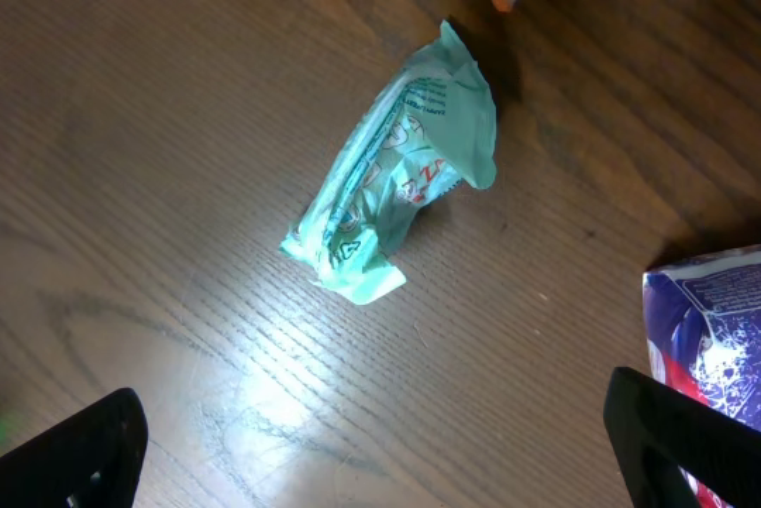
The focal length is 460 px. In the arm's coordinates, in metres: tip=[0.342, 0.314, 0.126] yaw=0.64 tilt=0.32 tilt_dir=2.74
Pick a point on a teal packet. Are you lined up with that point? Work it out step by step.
Teal packet: at (333, 237)
Where the gripper would land: (408, 283)
Gap right in the picture ≈ -0.025 m
Gap up in the picture ≈ 0.028 m
Picture right, in the arm's axes = (cos(yaw), sin(yaw)) = (cos(0.64), sin(0.64)) = (0.802, 0.597)
Picture up, in the arm's axes = (-sin(yaw), cos(yaw)) = (-0.597, 0.802)
Move = gap right × picture right + gap up × picture up = -0.025 × (0.802, 0.597) + 0.028 × (-0.597, 0.802) = (-0.037, 0.008) m
Target = tip + move = (0.342, 0.314) + (-0.037, 0.008) = (0.305, 0.322) m
Length of the move = √((-0.037)² + 0.008²) = 0.038 m
Lined up (within 0.02 m)? 0.038 ≥ 0.02, so no
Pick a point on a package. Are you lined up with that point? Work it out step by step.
Package: at (730, 301)
Where the gripper would land: (408, 283)
Gap right in the picture ≈ 0.117 m
Gap up in the picture ≈ 0.009 m, after correcting for the viewing angle (in raw pixels, the point is below the landing spot)
Picture right, in the arm's axes = (cos(yaw), sin(yaw)) = (cos(0.64), sin(0.64)) = (0.802, 0.597)
Picture up, in the arm's axes = (-sin(yaw), cos(yaw)) = (-0.597, 0.802)
Move = gap right × picture right + gap up × picture up = 0.117 × (0.802, 0.597) + 0.009 × (-0.597, 0.802) = (0.088, 0.077) m
Target = tip + move = (0.342, 0.314) + (0.088, 0.077) = (0.430, 0.391) m
Length of the move = √(0.088² + 0.077²) = 0.117 m
Lined up (within 0.02 m)? 0.117 ≥ 0.02, so no
